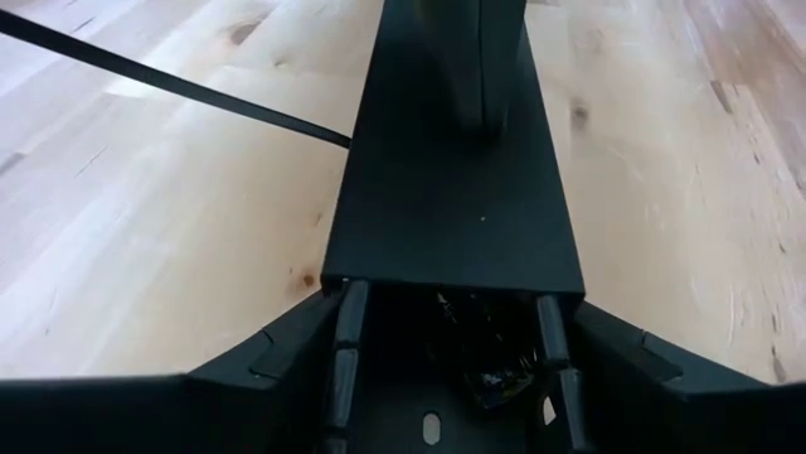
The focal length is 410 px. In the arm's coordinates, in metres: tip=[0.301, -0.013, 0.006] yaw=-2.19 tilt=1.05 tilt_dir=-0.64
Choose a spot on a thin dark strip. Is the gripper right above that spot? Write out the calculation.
Thin dark strip: at (144, 73)
Going straight down, the gripper lands at: (443, 301)
Gap right in the picture ≈ -0.140 m
Gap up in the picture ≈ 0.131 m
Picture right, in the arm's axes = (cos(yaw), sin(yaw)) = (cos(-2.19), sin(-2.19)) = (-0.580, -0.814)
Picture up, in the arm's axes = (-sin(yaw), cos(yaw)) = (0.814, -0.580)
Move = gap right × picture right + gap up × picture up = -0.140 × (-0.580, -0.814) + 0.131 × (0.814, -0.580) = (0.188, 0.038) m
Target = tip + move = (0.301, -0.013) + (0.188, 0.038) = (0.489, 0.025) m
Distance to move = √(0.188² + 0.038²) = 0.192 m
Lined up (within 0.02 m)? 0.192 ≥ 0.02, so no
